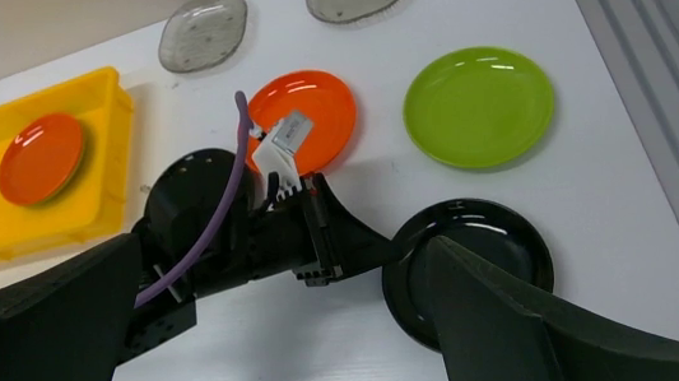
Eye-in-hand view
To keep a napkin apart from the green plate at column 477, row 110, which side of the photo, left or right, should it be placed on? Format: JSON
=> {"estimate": "left"}
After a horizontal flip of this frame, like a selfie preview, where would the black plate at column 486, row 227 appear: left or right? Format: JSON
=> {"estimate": "left"}
